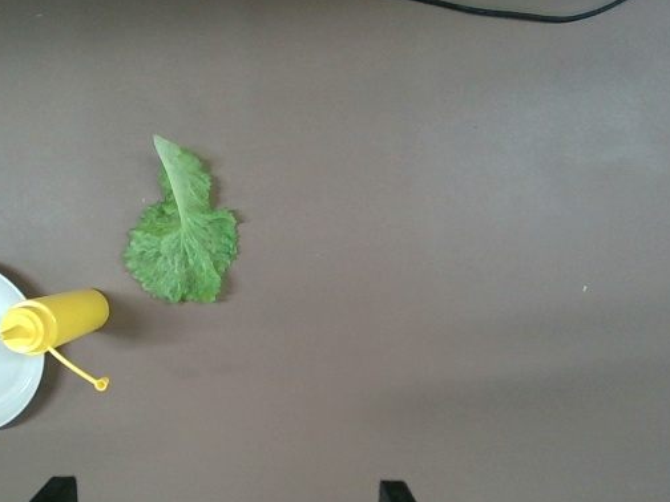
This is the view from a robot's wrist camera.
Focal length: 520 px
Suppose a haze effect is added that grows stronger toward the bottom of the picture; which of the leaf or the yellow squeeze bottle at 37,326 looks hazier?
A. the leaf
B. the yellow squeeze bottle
B
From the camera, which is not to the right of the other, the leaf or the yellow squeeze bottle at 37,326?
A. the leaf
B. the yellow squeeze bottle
B
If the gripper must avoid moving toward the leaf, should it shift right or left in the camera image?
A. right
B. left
A
